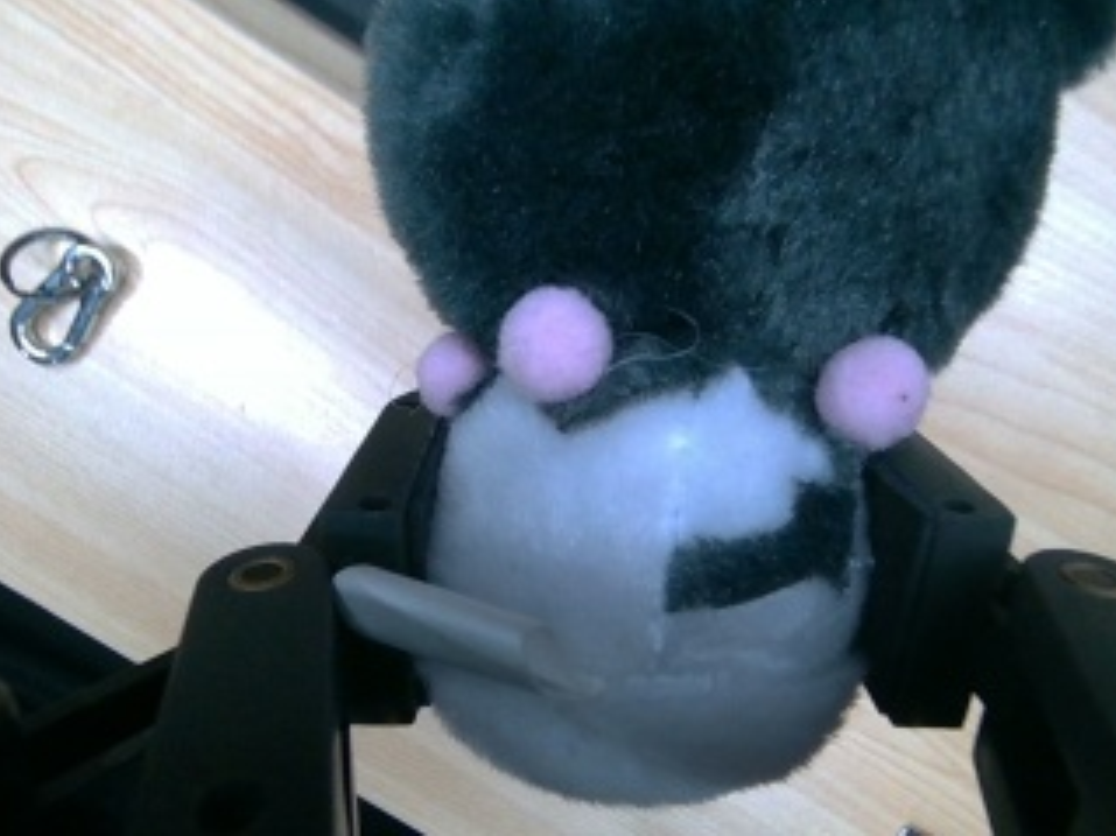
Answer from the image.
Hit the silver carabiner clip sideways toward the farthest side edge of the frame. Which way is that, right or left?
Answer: right
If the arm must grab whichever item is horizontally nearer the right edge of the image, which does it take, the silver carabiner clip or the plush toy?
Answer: the plush toy
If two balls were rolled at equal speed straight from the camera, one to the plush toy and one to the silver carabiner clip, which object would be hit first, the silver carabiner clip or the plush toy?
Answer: the plush toy
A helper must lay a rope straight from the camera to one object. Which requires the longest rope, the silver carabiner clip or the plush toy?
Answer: the silver carabiner clip
